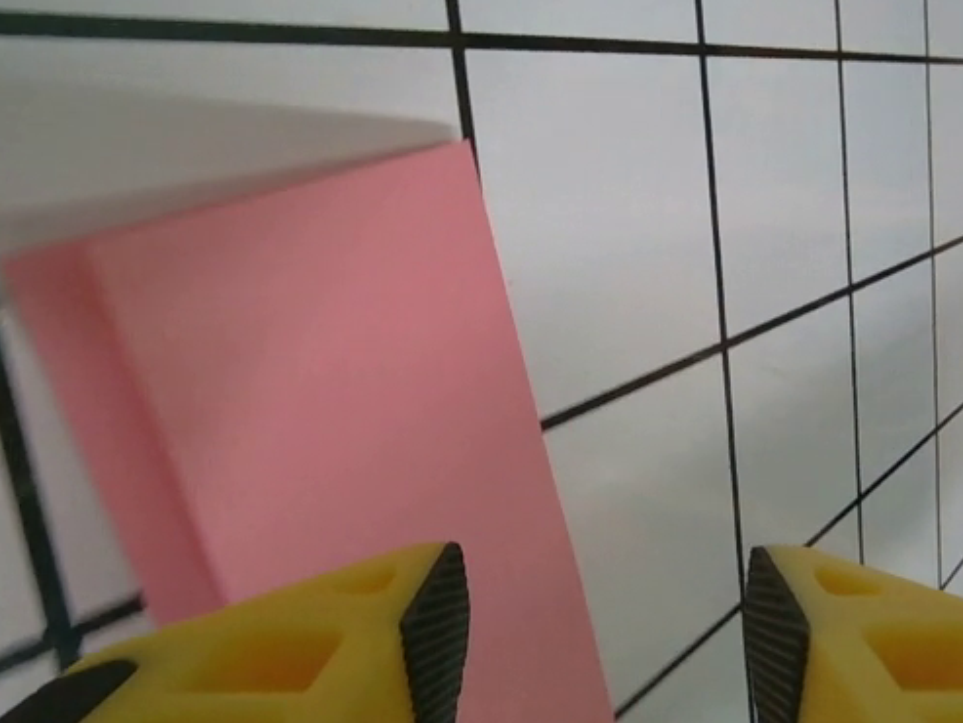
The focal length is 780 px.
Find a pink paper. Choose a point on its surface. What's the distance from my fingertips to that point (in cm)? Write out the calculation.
Where the fingertips would meet: at (607, 579), depth ≈ 9.4 cm
Pink paper: at (202, 382), depth ≈ 13.1 cm
Ahead = object depth - fingertip depth = 13.1 - 9.4 = 3.7 cm
Right of the fingertips ≈ -6.9 cm
Down from the fingertips ≈ -2.0 cm
Total distance = sqrt(ahead^2 + right^2 + down^2) = sqrt(3.7^2 + (-6.9)^2 + (-2.0)^2) = 8.1 cm
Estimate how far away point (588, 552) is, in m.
0.225
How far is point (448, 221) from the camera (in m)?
0.173
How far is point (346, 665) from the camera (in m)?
0.063
